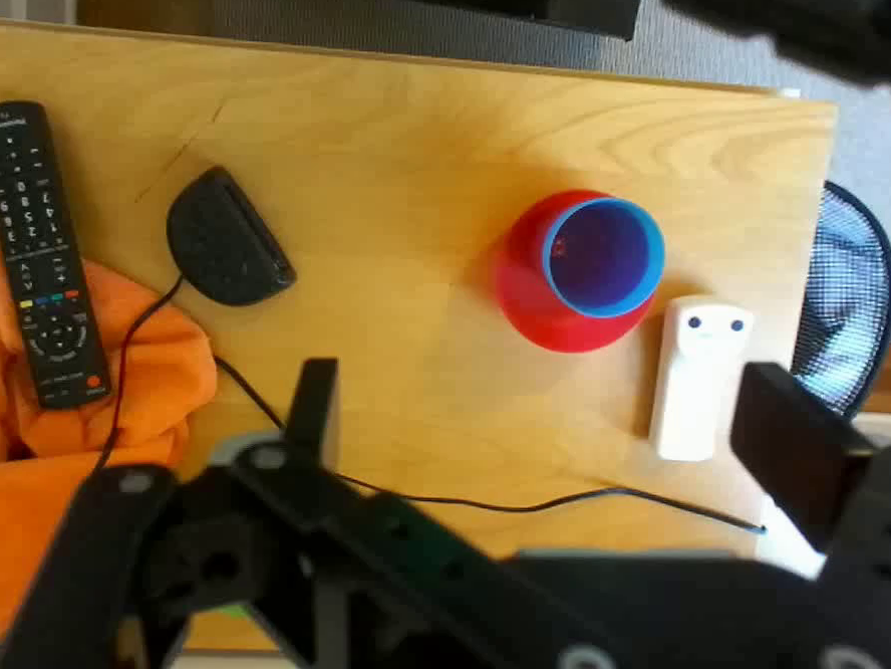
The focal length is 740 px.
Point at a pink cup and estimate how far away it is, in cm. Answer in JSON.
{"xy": [535, 297], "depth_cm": 51.0}
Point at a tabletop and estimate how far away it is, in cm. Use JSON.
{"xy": [392, 278], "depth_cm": 56.8}
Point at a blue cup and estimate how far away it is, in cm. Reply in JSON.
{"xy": [604, 256], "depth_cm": 51.8}
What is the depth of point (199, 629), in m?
0.611
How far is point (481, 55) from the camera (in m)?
1.284
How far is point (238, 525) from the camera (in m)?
0.111
